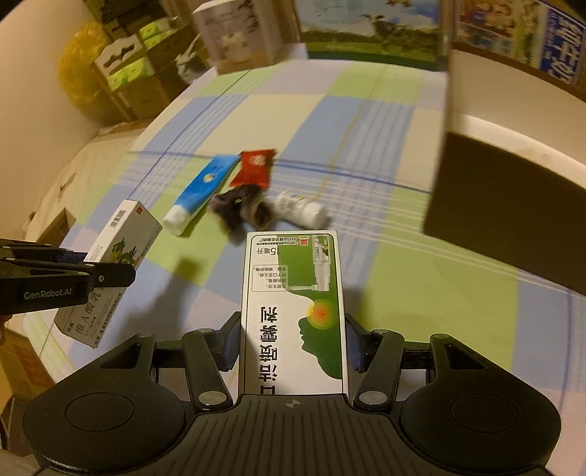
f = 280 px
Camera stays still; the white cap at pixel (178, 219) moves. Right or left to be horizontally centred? right
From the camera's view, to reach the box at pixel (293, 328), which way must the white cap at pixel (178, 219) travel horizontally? right
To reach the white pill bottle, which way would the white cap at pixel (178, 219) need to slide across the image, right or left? right
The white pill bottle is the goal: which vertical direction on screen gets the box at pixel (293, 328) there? up
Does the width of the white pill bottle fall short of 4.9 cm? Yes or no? yes
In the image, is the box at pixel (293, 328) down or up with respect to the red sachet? down
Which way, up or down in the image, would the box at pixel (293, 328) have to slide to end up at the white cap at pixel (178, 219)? up
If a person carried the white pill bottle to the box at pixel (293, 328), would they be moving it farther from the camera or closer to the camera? closer
